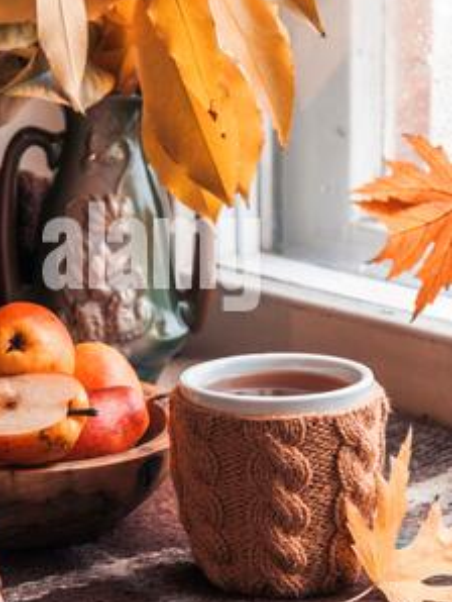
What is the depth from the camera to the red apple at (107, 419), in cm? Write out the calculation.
Edges: (69, 457), (143, 394)
True size across the line of sight ≈ 4.4 cm
Apparent size = √((143 - 69)² + (457 - 394)²) = 97 px
Focal length ≈ 2450 px
Distance = focal length · true size / apparent size = 2450 · 4.4 / 97 = 111.1 cm
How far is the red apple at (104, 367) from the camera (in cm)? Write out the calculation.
Edges: (74, 375), (137, 375)
True size across the line of sight ≈ 2.9 cm
Apparent size = 137 - 74 = 63 px
Distance = focal length · true size / apparent size = 2450 · 2.9 / 63 = 112.8 cm
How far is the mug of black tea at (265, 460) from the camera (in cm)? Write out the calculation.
Edges: (278, 353), (278, 596)
True size across the line of sight ≈ 10.3 cm
Apparent size = 596 - 353 = 243 px
Distance = focal length · true size / apparent size = 2450 · 10.3 / 243 = 103.8 cm
